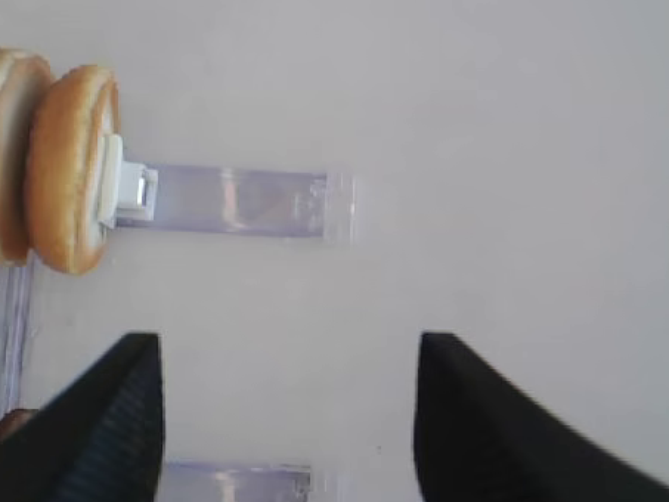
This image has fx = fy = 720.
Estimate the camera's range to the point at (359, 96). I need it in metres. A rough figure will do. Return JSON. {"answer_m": 0.38}
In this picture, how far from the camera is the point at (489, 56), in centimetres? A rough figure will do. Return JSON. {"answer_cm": 38}
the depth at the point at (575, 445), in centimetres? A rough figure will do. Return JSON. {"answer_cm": 9}
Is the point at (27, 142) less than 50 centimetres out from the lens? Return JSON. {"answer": true}
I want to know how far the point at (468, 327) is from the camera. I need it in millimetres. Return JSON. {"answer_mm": 371}
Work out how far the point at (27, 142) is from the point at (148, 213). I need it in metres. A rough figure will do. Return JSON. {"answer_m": 0.08}
